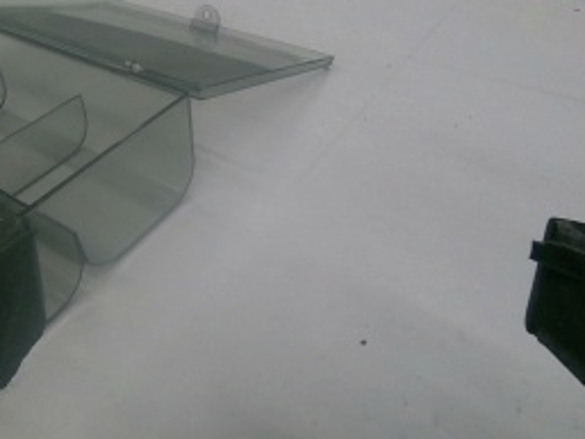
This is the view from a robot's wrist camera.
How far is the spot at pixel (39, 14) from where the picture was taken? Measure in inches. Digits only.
12.2
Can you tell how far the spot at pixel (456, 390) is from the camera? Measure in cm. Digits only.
14.7
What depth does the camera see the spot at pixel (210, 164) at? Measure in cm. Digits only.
21.3
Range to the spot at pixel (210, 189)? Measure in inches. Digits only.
7.9
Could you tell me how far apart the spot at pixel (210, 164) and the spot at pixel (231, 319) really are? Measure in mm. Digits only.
80
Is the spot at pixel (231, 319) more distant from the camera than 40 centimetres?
no
